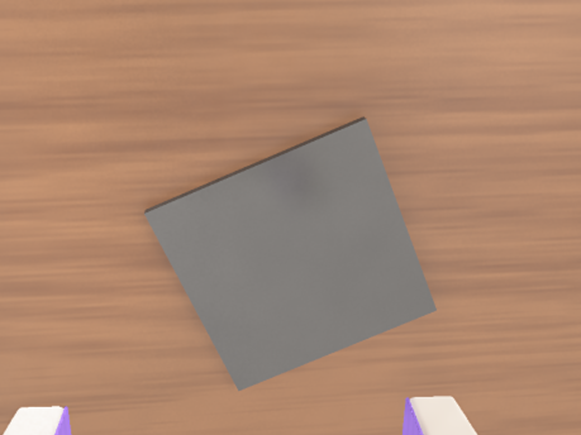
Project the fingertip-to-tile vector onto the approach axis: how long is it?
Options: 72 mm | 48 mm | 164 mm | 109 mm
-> 72 mm
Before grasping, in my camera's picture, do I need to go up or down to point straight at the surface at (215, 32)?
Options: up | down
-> up
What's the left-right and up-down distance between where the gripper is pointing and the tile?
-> Right: 19 mm, up: 3 mm.
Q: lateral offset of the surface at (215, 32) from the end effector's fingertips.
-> Left: 5 mm.
